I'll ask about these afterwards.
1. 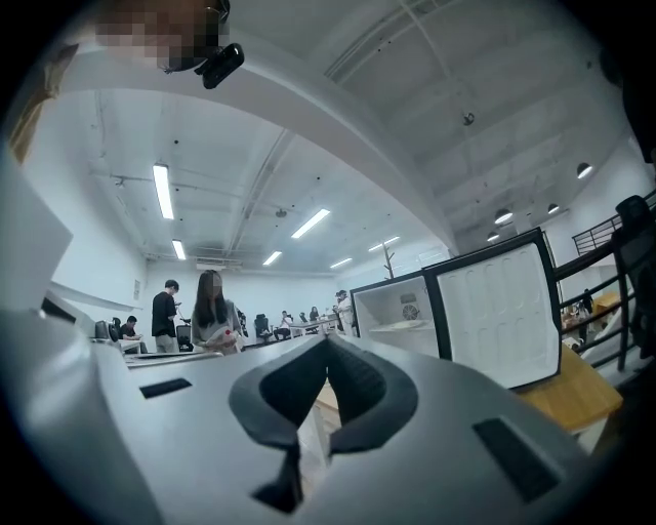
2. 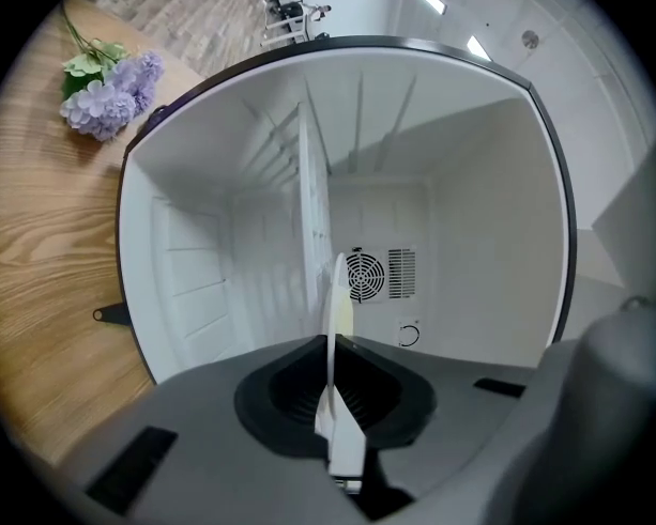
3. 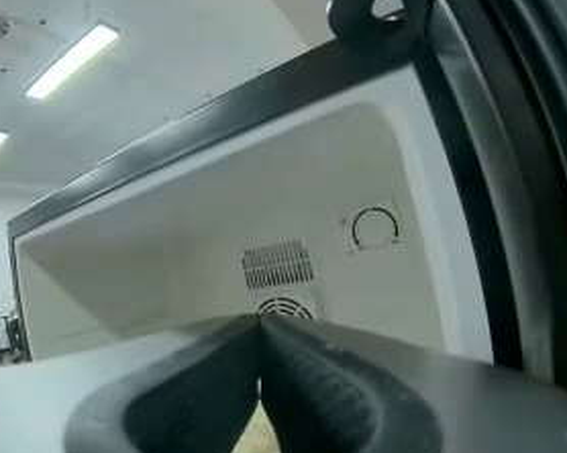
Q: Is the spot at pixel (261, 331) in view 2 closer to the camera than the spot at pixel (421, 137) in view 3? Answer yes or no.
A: No
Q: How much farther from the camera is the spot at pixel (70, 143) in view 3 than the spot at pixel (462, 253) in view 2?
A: 4.38 meters
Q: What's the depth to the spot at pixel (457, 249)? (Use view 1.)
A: 4.26 meters
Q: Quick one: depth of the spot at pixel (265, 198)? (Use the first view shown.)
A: 3.15 meters
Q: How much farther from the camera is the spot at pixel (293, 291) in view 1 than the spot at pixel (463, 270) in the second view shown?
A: 5.64 meters
